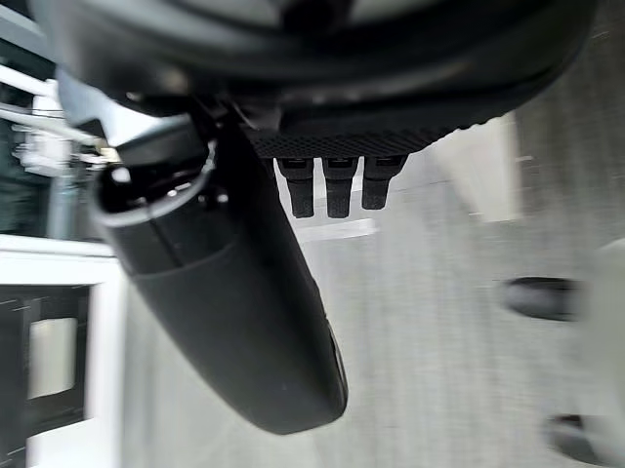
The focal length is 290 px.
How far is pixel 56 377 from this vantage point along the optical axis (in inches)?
41.91

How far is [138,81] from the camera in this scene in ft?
0.147

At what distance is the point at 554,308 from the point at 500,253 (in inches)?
4.75

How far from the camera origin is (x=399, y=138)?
73mm

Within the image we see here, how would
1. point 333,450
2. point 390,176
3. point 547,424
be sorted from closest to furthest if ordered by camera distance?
point 390,176 < point 547,424 < point 333,450

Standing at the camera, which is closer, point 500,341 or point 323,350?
point 323,350

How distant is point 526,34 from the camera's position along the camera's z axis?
0.141ft

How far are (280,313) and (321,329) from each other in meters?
0.016

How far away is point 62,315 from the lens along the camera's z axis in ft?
3.600

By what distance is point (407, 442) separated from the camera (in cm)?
61.7

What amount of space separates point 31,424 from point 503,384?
1.311 m

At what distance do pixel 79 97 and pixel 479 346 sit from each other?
66.1 centimetres

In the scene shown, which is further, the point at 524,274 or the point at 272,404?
the point at 524,274

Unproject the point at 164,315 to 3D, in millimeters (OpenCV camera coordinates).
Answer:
(-30, 15, 58)

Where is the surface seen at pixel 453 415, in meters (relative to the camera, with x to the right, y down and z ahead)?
(0.268, 0.348, 0.573)

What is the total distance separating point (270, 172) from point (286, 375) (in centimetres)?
4.8

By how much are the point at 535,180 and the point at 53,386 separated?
156.3 centimetres

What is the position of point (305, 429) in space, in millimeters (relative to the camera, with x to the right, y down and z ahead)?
(-3, 54, 83)

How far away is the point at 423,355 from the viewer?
2.022 feet

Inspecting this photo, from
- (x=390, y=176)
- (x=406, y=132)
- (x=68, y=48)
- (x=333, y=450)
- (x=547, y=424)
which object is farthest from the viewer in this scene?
(x=333, y=450)

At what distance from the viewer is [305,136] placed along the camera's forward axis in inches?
2.45

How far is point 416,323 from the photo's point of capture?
0.631m

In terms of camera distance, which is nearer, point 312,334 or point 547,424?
point 312,334
